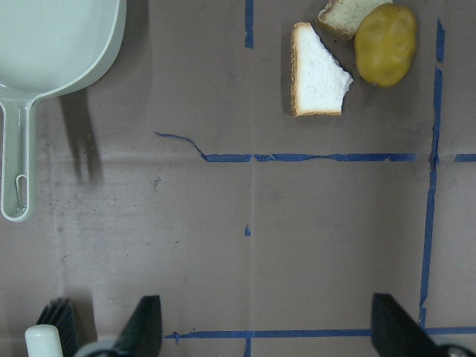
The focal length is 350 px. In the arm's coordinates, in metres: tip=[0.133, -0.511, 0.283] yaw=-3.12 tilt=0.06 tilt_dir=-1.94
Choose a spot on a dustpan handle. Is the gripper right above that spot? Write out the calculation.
Dustpan handle: pixel (18, 185)
Going straight down, the gripper lands at: (244, 210)
Error right in the image ≈ -0.239 m
Error up in the image ≈ 0.045 m
Image right, in the arm's axes = (cos(yaw), sin(yaw)) = (cos(-3.12), sin(-3.12)) = (-1.000, -0.022)
Image up, in the arm's axes = (-sin(yaw), cos(yaw)) = (0.022, -1.000)
Move = error right · image right + error up · image up = -0.239 · (-1.000, -0.022) + 0.045 · (0.022, -1.000) = (0.240, -0.040) m
Target = tip + move = (0.133, -0.511) + (0.240, -0.040) = (0.373, -0.551) m
Length of the move = √(0.240² + (-0.040)²) = 0.243 m
Lined up (within 0.02 m)? 0.243 ≥ 0.02, so no
